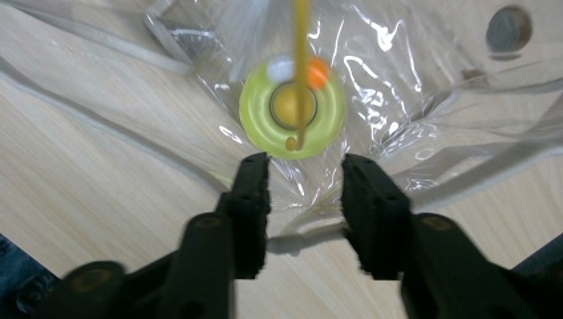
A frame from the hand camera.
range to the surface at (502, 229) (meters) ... 0.342
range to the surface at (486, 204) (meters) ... 0.331
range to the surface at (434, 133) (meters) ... 0.304
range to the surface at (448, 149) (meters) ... 0.309
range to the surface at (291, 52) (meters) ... 0.265
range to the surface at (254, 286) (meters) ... 0.324
